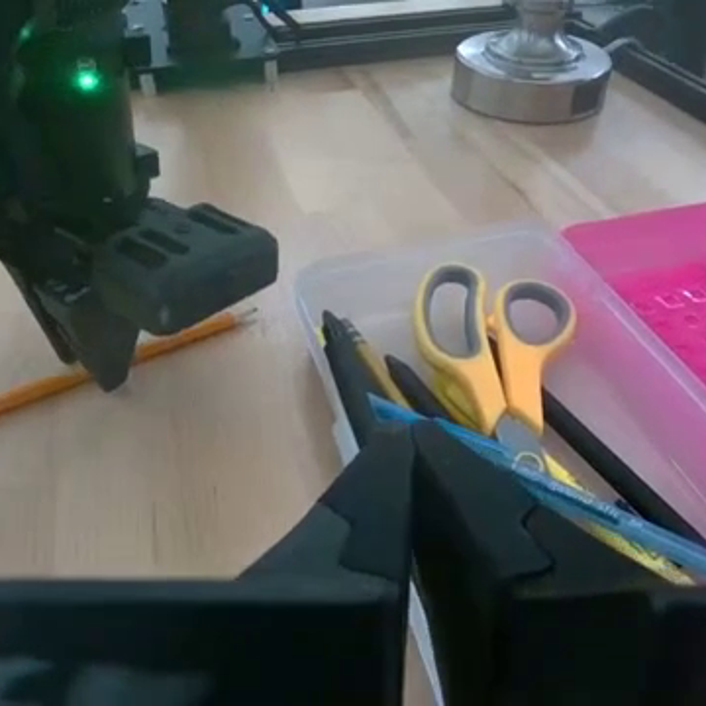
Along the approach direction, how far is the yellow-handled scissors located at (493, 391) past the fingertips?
5.5 inches more.
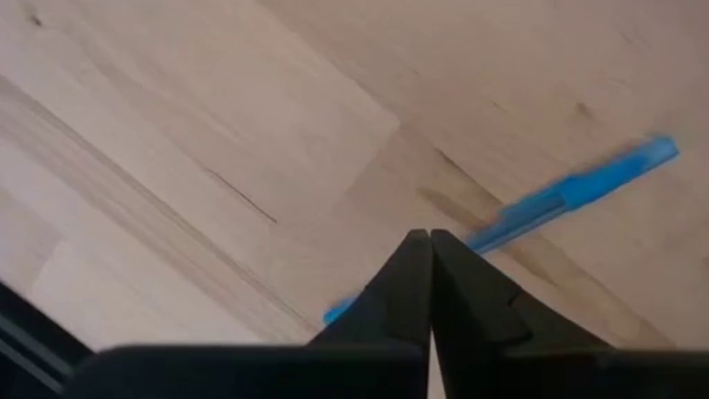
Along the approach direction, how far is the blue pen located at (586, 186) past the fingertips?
2.3 inches more.
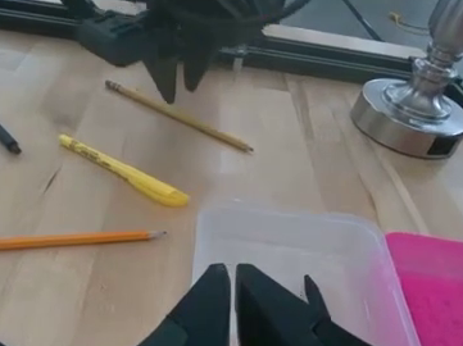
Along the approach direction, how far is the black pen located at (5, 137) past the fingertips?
10.8 inches more.
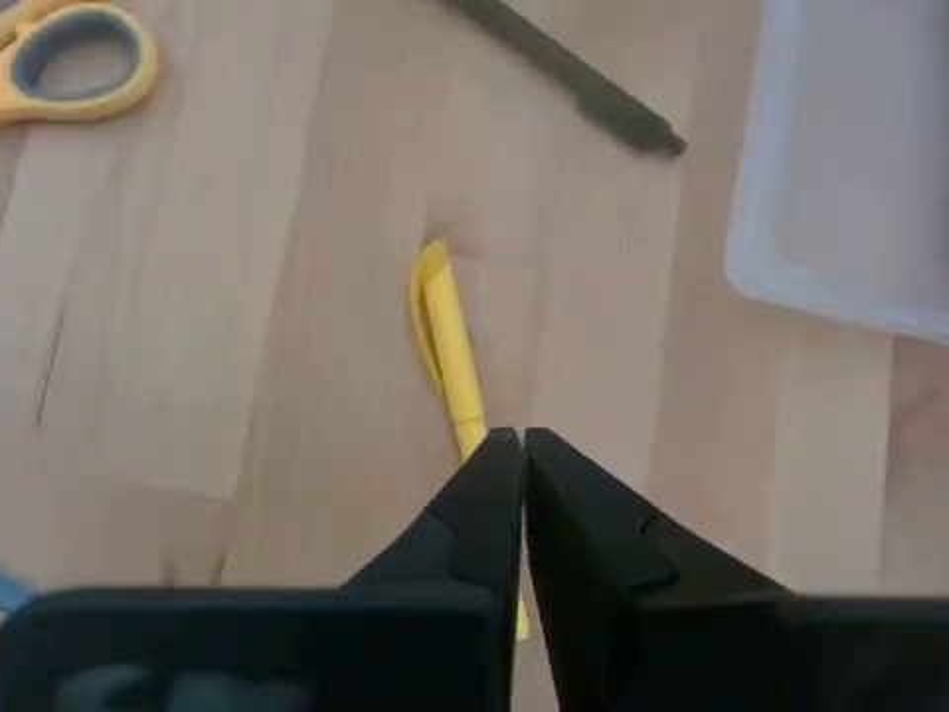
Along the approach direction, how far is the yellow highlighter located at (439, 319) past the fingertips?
4.4 inches more.
